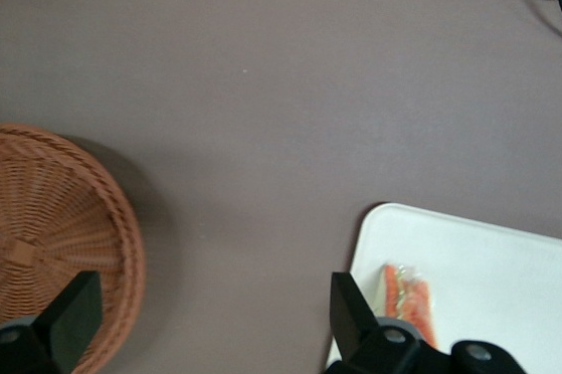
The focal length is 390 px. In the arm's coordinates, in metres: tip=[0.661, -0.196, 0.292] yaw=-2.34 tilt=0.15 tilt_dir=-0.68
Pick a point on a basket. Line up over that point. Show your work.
Basket: pixel (14, 237)
Going straight down, the gripper lands at: (239, 192)
Gap right in the image ≈ -0.257 m
Gap up in the image ≈ -0.047 m
Image right, in the arm's axes = (cos(yaw), sin(yaw)) = (cos(-2.34), sin(-2.34)) = (-0.696, -0.718)
Image up, in the arm's axes = (-sin(yaw), cos(yaw)) = (0.718, -0.696)
Move = gap right × image right + gap up × image up = -0.257 × (-0.696, -0.718) + (-0.047) × (0.718, -0.696) = (0.145, 0.217) m
Target = tip + move = (0.661, -0.196) + (0.145, 0.217) = (0.806, 0.021) m
Length of the move = √(0.145² + 0.217²) = 0.261 m
Lined up to begin with (within 0.02 m)? 0.261 ≥ 0.02, so no
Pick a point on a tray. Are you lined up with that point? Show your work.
Tray: pixel (487, 266)
Going straight down, the gripper lands at: (239, 192)
Gap right in the image ≈ 0.286 m
Gap up in the image ≈ -0.091 m
Image right, in the arm's axes = (cos(yaw), sin(yaw)) = (cos(-2.34), sin(-2.34)) = (-0.696, -0.718)
Image up, in the arm's axes = (-sin(yaw), cos(yaw)) = (0.718, -0.696)
Move = gap right × image right + gap up × image up = 0.286 × (-0.696, -0.718) + (-0.091) × (0.718, -0.696) = (-0.264, -0.142) m
Target = tip + move = (0.661, -0.196) + (-0.264, -0.142) = (0.397, -0.338) m
Length of the move = √((-0.264)² + (-0.142)²) = 0.300 m
Lined up (within 0.02 m)? 0.300 ≥ 0.02, so no
